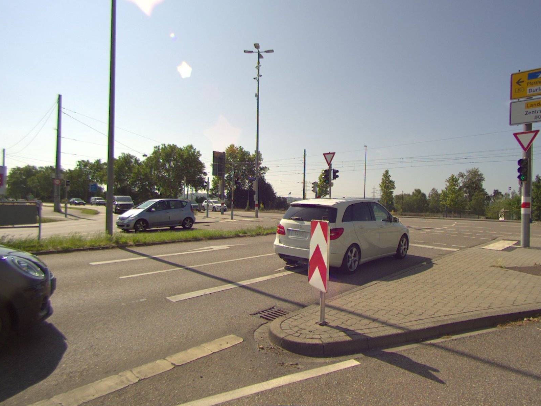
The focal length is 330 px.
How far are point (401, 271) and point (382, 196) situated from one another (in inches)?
2239

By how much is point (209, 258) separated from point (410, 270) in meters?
4.55

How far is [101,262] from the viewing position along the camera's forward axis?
24.8ft

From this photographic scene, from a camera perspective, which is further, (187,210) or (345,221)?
(187,210)

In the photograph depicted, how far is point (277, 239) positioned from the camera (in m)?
7.17

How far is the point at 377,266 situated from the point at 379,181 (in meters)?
56.7

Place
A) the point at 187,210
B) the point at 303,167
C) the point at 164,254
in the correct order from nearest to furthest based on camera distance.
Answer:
the point at 164,254 < the point at 187,210 < the point at 303,167

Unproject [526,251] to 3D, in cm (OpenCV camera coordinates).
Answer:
(795, 143, 993)

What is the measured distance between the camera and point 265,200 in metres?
76.2

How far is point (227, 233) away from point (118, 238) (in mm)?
3715

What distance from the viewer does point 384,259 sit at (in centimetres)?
823

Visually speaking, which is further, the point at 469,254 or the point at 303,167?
the point at 303,167

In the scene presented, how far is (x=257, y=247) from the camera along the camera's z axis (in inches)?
385

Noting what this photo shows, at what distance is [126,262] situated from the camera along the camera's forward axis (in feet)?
24.9

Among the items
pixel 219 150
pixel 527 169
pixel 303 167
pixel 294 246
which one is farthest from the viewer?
pixel 303 167

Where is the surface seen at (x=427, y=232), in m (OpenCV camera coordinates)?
(7.42, 1.34, 15.42)

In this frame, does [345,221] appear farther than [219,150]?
No

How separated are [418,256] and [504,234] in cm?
890

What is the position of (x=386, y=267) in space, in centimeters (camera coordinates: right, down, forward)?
(259, 138, 729)

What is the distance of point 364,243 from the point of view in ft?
23.7

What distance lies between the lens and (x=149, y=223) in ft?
54.9

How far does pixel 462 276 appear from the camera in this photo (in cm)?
597

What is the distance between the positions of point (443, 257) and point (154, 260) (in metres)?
6.93
